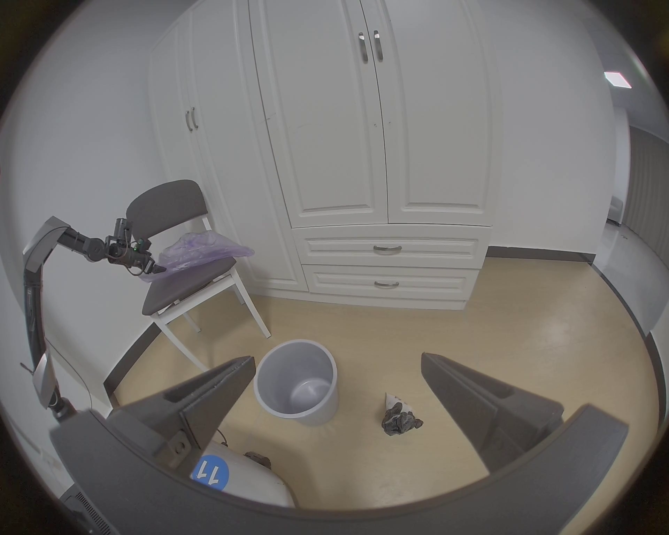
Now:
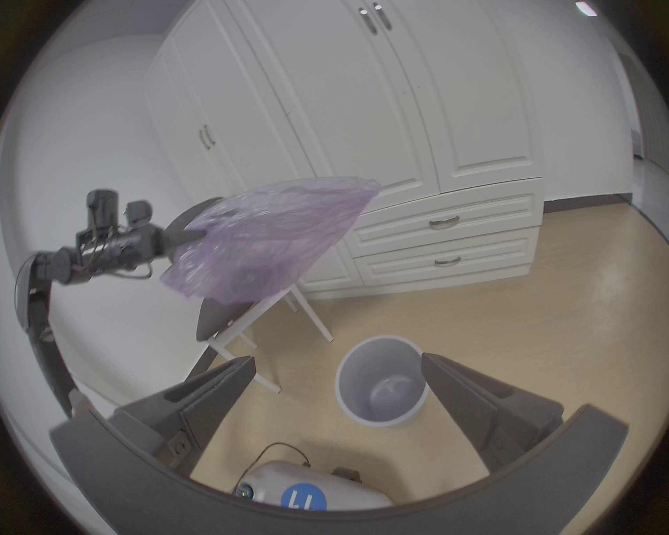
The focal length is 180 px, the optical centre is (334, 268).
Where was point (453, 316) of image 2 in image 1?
[382, 334]
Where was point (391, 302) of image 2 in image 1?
[330, 311]
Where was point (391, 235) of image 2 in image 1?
[337, 251]
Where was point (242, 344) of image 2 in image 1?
[186, 326]
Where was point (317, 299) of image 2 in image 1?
[264, 295]
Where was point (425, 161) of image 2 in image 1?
[379, 191]
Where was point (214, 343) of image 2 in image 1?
[157, 320]
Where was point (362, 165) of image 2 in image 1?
[323, 183]
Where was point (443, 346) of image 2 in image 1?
[366, 360]
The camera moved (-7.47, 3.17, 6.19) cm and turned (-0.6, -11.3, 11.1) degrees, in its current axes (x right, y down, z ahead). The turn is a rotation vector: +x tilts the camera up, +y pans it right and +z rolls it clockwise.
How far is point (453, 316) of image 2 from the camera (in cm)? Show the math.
Same point in image 1: (382, 334)
Lens distortion: too large to triangulate
Depth ≈ 64.1 cm
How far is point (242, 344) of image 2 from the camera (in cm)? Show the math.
Same point in image 1: (186, 326)
Lens distortion: too large to triangulate
Depth ≈ 105.0 cm
